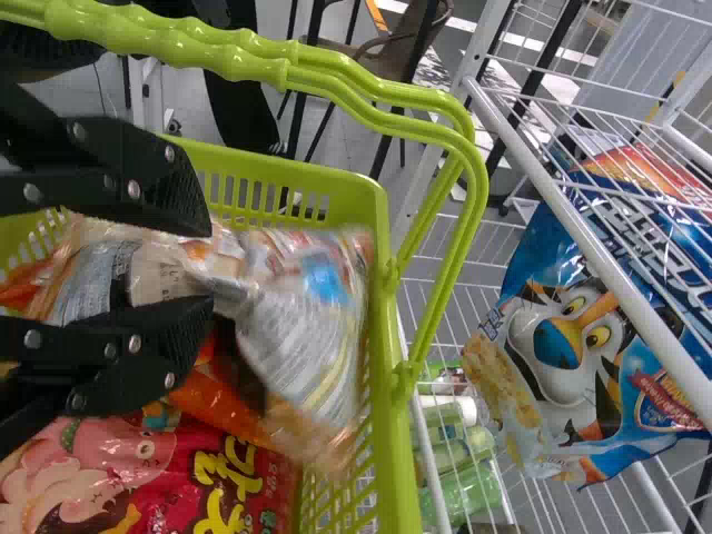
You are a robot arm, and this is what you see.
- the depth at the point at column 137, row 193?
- About 12.7 cm from the camera.
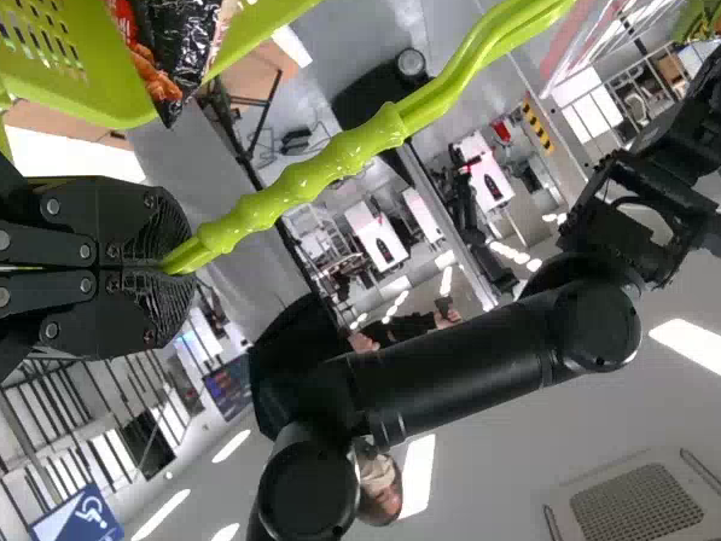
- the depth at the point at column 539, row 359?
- About 39.1 cm from the camera.
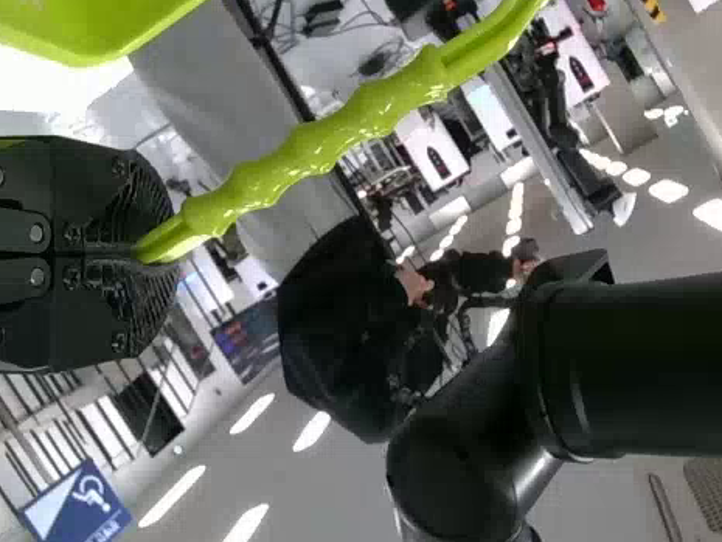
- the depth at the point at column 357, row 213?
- About 172.8 cm from the camera.
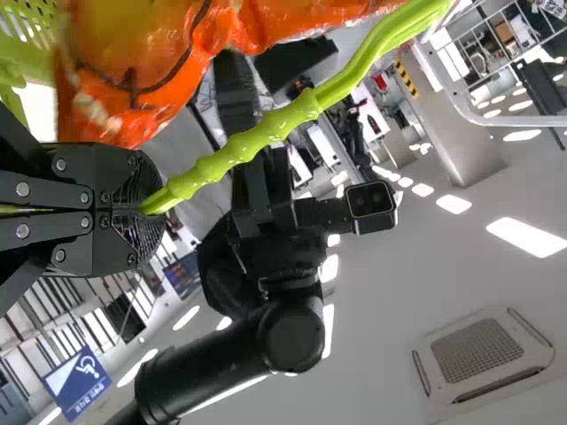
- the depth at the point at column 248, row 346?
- About 38.8 cm from the camera.
